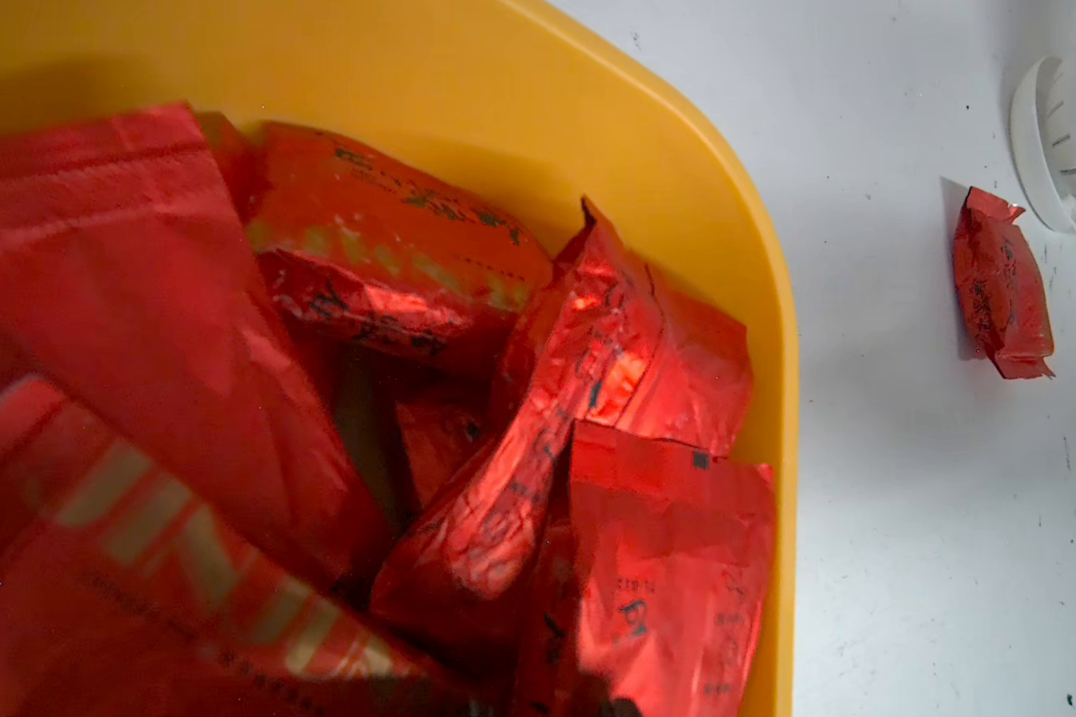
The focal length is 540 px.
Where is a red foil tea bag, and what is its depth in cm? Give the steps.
Location: (997, 278)
Edge pixels: (978, 189), (1019, 377)
Span in the image = √((1019 − 978)² + (377 − 189)²) = 192 px
Real span ≈ 10.2 cm
Depth = focal length × real span ÷ span in the image = 540 × 10.2 ÷ 192 = 28.7 cm
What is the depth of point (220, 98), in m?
0.111
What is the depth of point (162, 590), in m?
0.068
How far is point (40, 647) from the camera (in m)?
0.061
